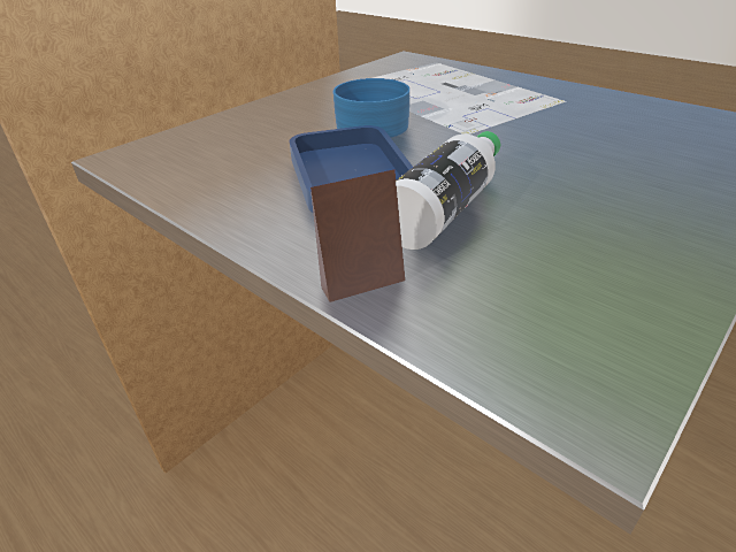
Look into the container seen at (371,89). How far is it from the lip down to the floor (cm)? 5
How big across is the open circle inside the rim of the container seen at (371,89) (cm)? 10
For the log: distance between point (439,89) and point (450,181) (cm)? 45
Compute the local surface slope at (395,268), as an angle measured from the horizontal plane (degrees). 77
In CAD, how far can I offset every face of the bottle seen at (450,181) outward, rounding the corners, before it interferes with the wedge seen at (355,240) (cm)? 3
